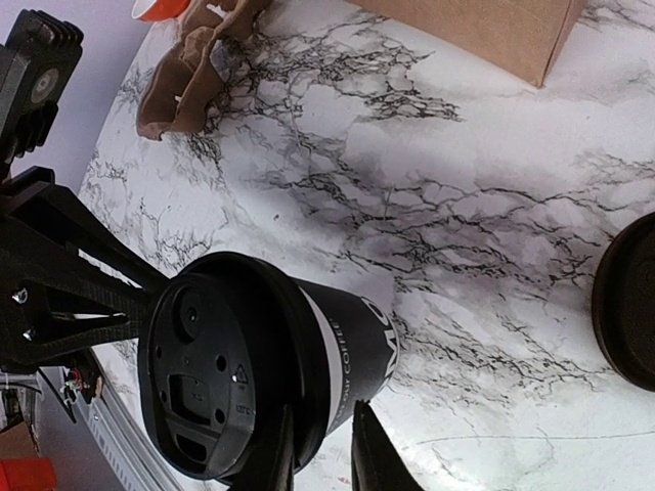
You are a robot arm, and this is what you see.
What's the camera's distance to the spot at 261,60?
(A) 19 inches
(B) 12 inches
(C) 48 inches
(D) 30 inches
B
For this image, determine the depth of the spot at 473,137.
(A) 4 inches
(B) 7 inches
B
Estimate the distance between the camera and the spot at 125,16.
(A) 18 inches
(B) 38 inches
A
Quick one: depth of the spot at 587,54?
(A) 13 inches
(B) 4 inches
(C) 9 inches
(D) 6 inches
D
